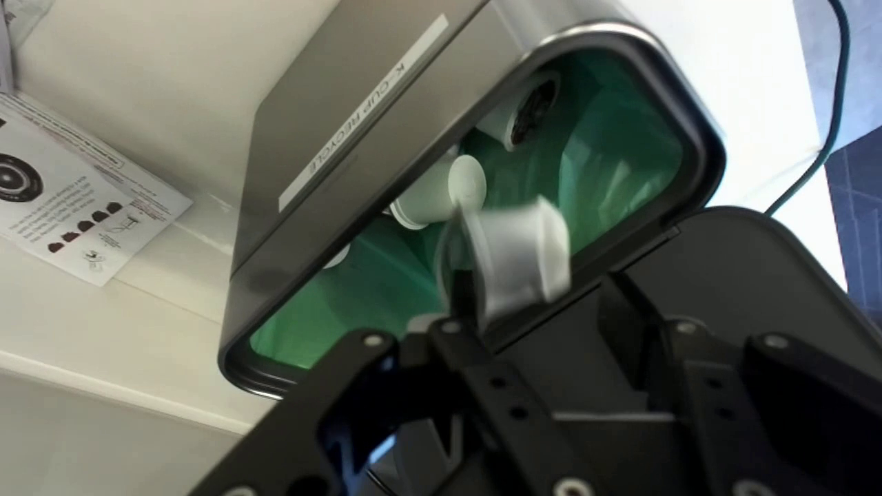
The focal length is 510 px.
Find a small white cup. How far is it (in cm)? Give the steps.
Location: (506, 125)
Endpoints: (493, 138), (559, 78)
Size in pixels = sqrt((559 - 493)^2 + (138 - 78)^2) = 89 px
Actual size: about 4.8 cm
Depth = focal length * actual size / size in pixels = 510 * 4.8 / 89 = 27.5 cm
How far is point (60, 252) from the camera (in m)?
0.419
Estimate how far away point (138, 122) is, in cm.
36.3
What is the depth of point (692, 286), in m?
0.206
